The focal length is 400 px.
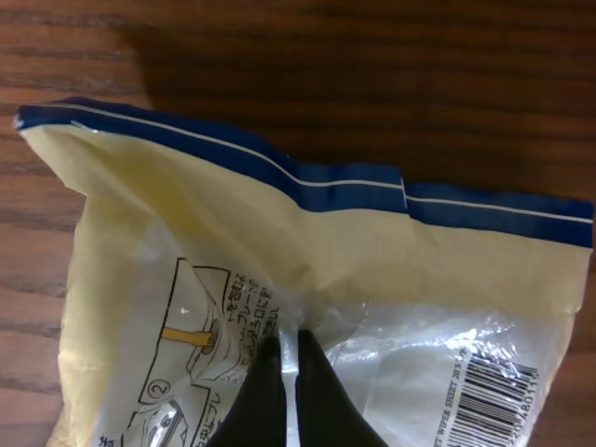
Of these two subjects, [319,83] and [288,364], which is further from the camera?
[319,83]

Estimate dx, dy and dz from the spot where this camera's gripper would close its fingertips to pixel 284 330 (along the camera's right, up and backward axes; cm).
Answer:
(0.2, 0.9, -0.1)

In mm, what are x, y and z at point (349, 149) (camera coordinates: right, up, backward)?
(13, 19, -103)

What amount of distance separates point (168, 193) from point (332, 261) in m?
0.04

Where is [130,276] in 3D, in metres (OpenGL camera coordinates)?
(-0.033, -0.010, -0.078)

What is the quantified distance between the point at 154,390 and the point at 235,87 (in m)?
0.07

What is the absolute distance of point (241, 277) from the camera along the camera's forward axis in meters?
0.09

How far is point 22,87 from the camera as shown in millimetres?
91

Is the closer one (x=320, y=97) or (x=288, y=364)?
(x=288, y=364)

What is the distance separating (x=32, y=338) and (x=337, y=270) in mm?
85

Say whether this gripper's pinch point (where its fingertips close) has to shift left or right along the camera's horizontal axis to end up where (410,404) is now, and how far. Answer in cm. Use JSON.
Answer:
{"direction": "right", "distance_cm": 3.5}

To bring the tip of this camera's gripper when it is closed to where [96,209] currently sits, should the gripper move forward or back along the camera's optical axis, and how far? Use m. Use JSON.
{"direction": "back", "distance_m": 0.020}

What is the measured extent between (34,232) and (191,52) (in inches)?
2.39

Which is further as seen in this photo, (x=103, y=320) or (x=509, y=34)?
(x=509, y=34)

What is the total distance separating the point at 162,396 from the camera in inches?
3.33

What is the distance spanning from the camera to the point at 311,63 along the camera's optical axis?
97 millimetres

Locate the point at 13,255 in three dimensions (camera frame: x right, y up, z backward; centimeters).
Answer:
(-7.4, -0.8, -10.0)

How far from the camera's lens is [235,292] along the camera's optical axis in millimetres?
89

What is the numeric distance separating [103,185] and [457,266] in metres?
0.08

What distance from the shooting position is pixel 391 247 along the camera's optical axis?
0.10m

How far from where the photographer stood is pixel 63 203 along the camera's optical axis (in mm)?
99

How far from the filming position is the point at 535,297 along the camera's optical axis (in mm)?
101

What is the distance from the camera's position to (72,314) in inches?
3.02

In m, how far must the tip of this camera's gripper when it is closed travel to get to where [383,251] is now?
0.04
